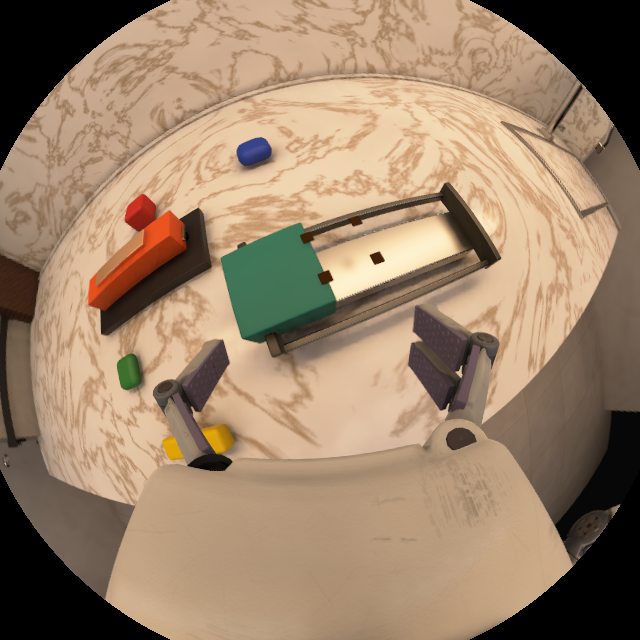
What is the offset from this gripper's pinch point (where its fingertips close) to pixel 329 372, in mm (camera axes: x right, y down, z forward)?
(10, 39, 89)

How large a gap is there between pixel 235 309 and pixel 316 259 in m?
0.076

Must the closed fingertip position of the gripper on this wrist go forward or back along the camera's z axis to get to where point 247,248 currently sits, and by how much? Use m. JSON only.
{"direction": "forward", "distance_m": 0.042}

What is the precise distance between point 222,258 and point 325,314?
0.349 feet

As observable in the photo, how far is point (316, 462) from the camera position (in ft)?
0.125

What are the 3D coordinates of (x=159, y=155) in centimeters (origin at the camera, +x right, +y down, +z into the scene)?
(-44.8, -45.9, 34.3)

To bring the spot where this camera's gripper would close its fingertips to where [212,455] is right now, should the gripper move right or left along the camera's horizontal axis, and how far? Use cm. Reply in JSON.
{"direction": "left", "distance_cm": 2.9}

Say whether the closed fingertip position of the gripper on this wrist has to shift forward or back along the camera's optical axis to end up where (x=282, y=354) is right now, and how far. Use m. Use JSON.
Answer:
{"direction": "forward", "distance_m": 0.045}

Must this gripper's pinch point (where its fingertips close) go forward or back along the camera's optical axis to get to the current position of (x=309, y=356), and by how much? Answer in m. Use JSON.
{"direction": "forward", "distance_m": 0.093}

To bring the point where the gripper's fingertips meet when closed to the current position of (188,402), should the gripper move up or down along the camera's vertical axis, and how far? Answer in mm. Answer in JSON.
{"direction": "down", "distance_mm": 27}

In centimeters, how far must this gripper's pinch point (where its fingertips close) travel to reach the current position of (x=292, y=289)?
5.5

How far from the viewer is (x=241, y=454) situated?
0.205 m

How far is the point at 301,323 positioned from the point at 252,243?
0.274 feet

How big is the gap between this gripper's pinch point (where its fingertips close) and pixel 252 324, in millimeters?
60

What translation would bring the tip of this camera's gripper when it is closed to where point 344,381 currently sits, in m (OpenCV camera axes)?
(0.026, 0.049, 0.086)

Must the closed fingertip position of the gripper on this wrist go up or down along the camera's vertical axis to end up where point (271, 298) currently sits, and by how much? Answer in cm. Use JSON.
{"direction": "up", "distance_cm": 3.2}

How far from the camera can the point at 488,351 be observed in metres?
0.069

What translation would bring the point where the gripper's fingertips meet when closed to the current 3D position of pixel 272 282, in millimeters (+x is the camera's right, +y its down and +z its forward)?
(-37, -45, 34)

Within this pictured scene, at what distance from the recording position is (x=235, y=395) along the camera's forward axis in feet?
0.719

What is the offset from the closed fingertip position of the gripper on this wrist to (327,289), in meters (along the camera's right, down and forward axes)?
(0.006, -0.039, 0.031)
